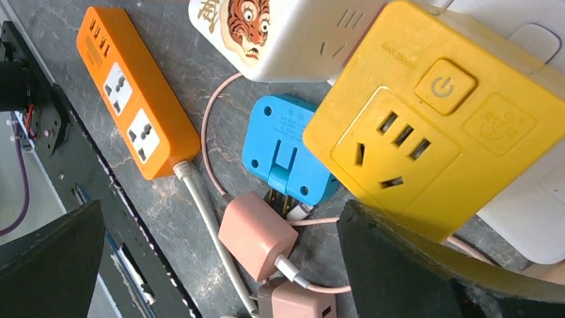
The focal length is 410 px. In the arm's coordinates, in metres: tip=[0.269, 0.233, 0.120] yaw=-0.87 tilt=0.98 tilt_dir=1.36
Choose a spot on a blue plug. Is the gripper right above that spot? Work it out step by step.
Blue plug: at (278, 160)
Spot straight below the gripper: (358, 166)
Error right in the picture ≈ -0.045 m
Error up in the picture ≈ 0.000 m
Picture right, in the arm's axes = (cos(yaw), sin(yaw)) = (cos(-0.87), sin(-0.87)) = (0.645, -0.764)
Picture up, in the arm's axes = (-sin(yaw), cos(yaw)) = (0.764, 0.645)
Move = error right × picture right + error up × picture up = -0.045 × (0.645, -0.764) + 0.000 × (0.764, 0.645) = (-0.029, 0.034) m
Goal = tip + move = (0.269, 0.233) + (-0.029, 0.034) = (0.240, 0.267) m
Distance to move = √((-0.029)² + 0.034²) = 0.045 m
Lined up (within 0.02 m)? 0.045 ≥ 0.02, so no
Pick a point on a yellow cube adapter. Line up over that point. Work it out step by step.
Yellow cube adapter: at (447, 108)
Spot straight below the gripper: (358, 166)
Error right in the picture ≈ 0.068 m
Error up in the picture ≈ 0.037 m
Picture right, in the arm's axes = (cos(yaw), sin(yaw)) = (cos(-0.87), sin(-0.87)) = (0.645, -0.764)
Picture up, in the arm's axes = (-sin(yaw), cos(yaw)) = (0.764, 0.645)
Move = error right × picture right + error up × picture up = 0.068 × (0.645, -0.764) + 0.037 × (0.764, 0.645) = (0.072, -0.028) m
Goal = tip + move = (0.269, 0.233) + (0.072, -0.028) = (0.341, 0.205) m
Distance to move = √(0.072² + (-0.028)²) = 0.077 m
Already lined up (within 0.02 m)? 0.077 ≥ 0.02, so no
